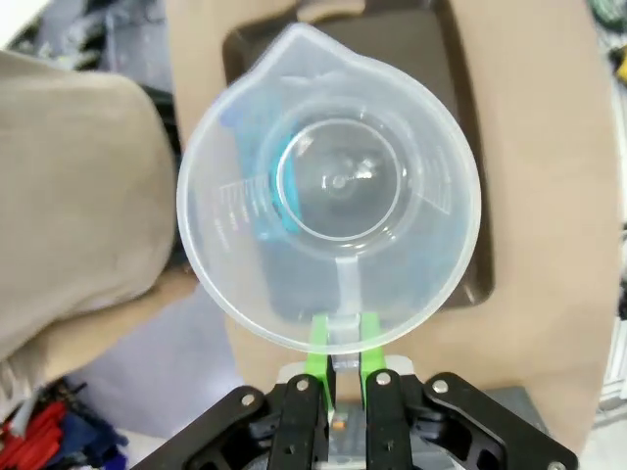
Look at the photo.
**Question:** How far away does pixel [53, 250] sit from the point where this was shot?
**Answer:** Roughly 0.322 m.

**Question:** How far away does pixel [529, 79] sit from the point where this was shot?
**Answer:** Roughly 0.351 m.

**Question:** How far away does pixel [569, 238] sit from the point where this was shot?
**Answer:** Roughly 0.384 m.

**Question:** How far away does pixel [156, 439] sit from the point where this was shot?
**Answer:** Roughly 2.020 m.

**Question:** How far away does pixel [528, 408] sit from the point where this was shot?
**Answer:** Roughly 0.390 m.

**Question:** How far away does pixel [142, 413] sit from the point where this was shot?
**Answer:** Roughly 1.971 m.

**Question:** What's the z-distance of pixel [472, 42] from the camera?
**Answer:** It's about 0.356 m away.

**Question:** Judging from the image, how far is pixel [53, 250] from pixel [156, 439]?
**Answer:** Around 2.321 m.

